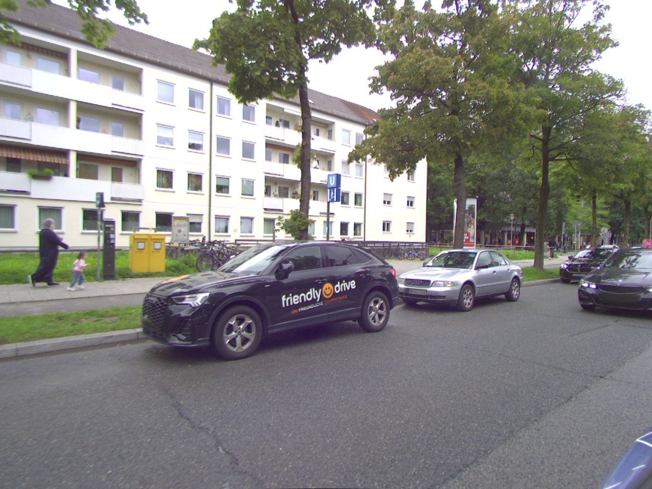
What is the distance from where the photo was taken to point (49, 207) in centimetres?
2383

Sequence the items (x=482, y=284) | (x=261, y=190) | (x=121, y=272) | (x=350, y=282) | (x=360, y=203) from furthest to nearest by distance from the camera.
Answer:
(x=360, y=203)
(x=261, y=190)
(x=121, y=272)
(x=482, y=284)
(x=350, y=282)

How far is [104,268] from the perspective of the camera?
1145 cm

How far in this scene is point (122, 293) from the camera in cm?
947

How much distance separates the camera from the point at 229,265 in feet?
22.5

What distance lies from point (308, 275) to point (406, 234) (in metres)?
41.5

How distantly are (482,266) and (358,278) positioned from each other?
14.6 ft

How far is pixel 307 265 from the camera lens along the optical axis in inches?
267

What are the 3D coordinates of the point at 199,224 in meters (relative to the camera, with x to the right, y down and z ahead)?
(-9.38, -1.41, 29.89)

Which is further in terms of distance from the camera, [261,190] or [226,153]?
[261,190]

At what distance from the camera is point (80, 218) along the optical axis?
24655mm

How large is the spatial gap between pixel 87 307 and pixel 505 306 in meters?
9.30

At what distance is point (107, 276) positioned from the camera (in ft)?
37.8

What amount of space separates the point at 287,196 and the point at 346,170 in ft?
22.8

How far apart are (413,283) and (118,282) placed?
792 centimetres

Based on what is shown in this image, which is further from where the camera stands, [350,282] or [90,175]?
[90,175]

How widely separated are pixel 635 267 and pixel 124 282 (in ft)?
41.7

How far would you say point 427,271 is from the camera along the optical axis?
9547mm

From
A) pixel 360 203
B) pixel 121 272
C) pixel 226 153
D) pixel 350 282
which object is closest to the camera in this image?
pixel 350 282

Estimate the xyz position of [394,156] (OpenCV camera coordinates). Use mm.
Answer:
(2418, -3005, 14290)

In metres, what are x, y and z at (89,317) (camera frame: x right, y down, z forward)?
(-4.27, 1.27, 7.29)

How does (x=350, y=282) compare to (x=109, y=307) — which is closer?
(x=350, y=282)

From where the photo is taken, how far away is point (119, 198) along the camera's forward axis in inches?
1074
